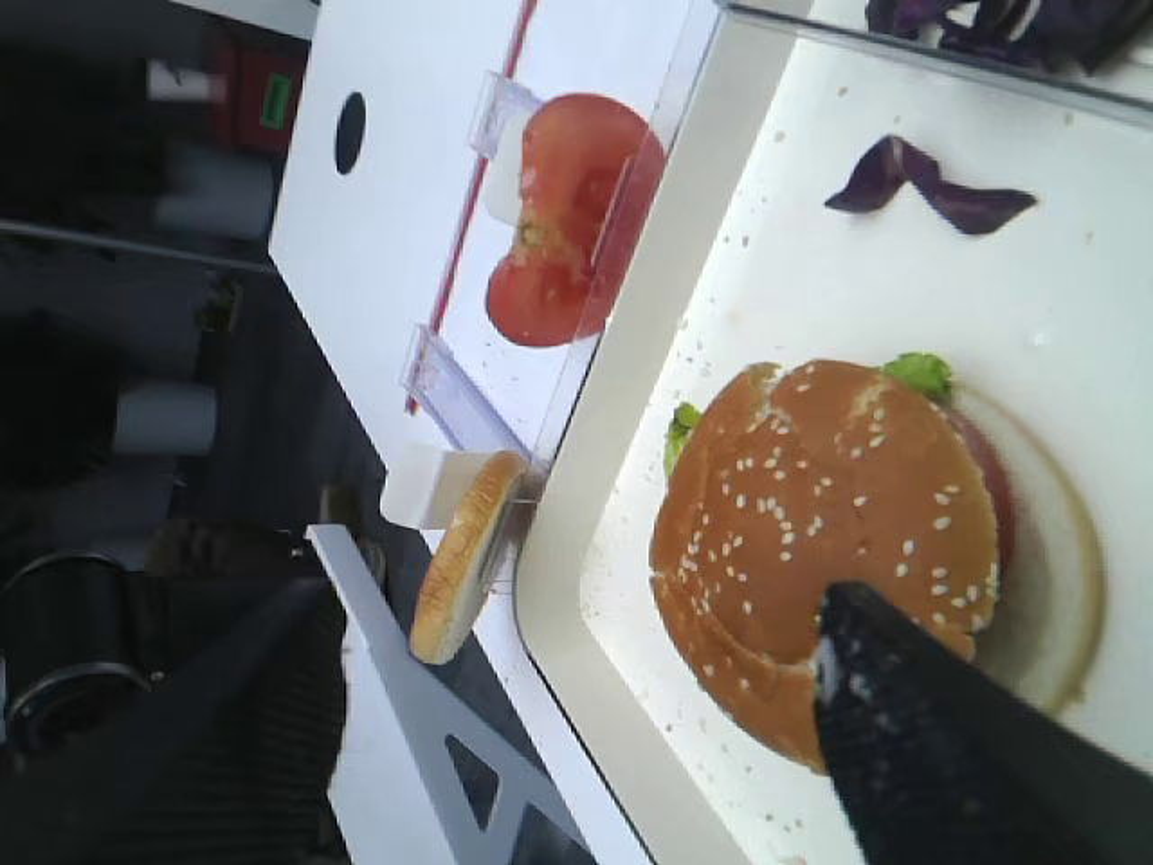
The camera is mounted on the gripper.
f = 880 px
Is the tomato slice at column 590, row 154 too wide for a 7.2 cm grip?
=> No.
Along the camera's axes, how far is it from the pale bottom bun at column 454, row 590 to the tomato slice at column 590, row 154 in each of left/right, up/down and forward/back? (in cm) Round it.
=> Right 5 cm / up 15 cm / back 1 cm.
